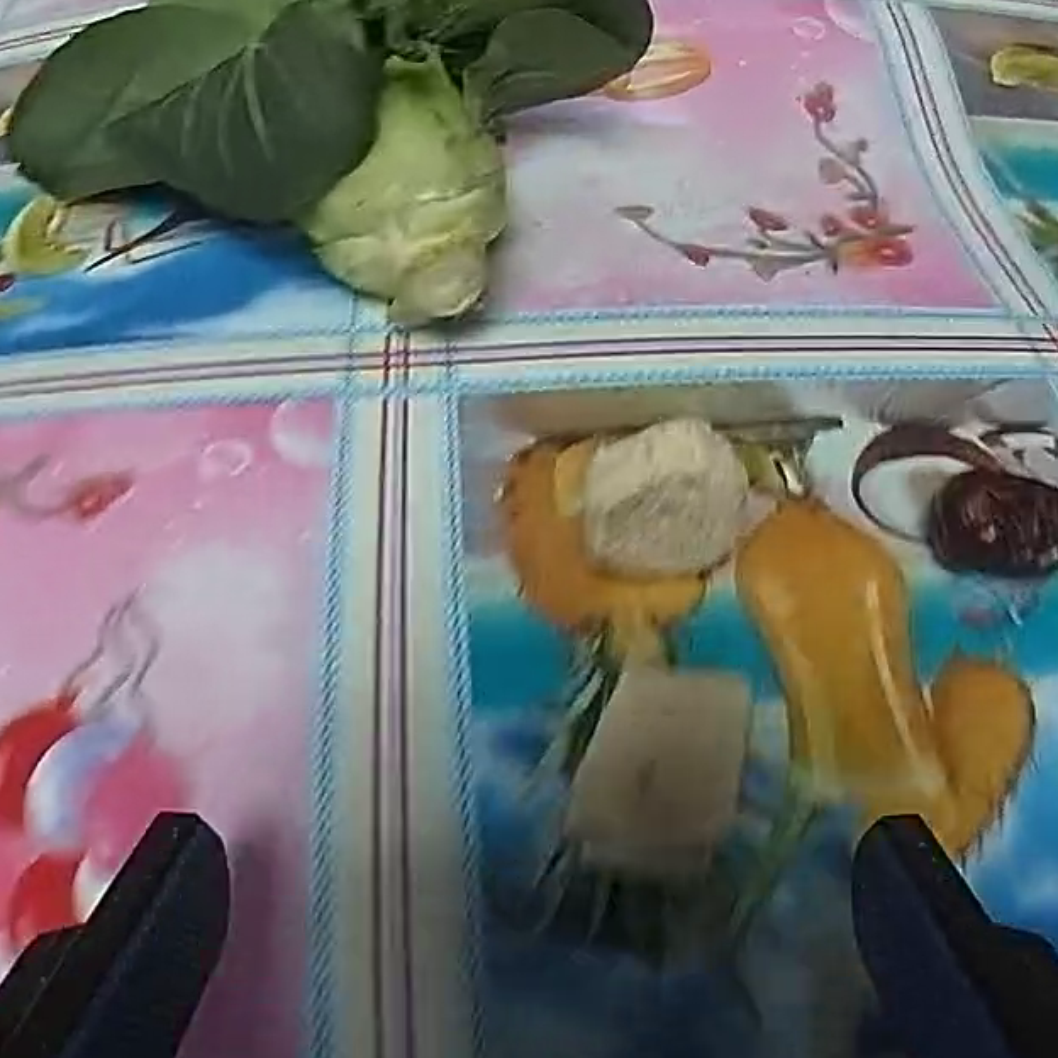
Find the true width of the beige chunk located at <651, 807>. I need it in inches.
0.8 inches.
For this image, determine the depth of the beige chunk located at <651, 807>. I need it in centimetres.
13.4 centimetres.
